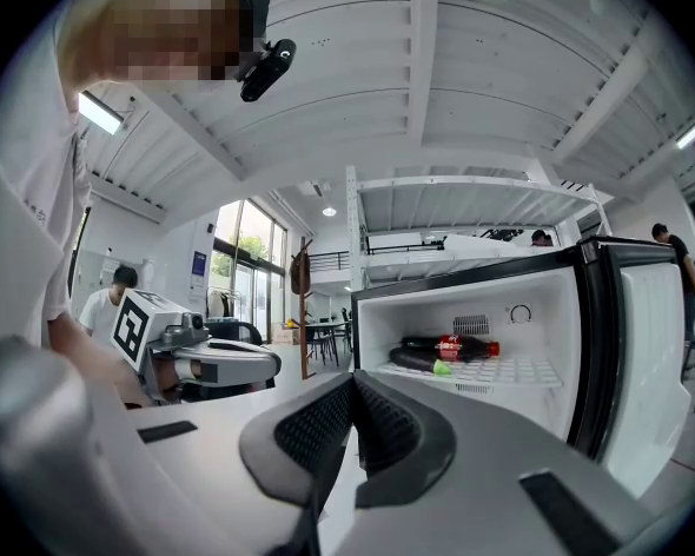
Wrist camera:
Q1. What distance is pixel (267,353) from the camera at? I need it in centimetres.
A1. Approximately 17.3 centimetres

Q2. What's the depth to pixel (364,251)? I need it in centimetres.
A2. Approximately 136.1 centimetres

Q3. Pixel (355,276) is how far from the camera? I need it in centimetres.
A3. Approximately 78.6 centimetres

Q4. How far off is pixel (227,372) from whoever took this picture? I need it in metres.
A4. Approximately 0.138 metres

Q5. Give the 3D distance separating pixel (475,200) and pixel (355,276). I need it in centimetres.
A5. Approximately 94.2 centimetres

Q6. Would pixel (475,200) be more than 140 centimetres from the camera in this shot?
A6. No

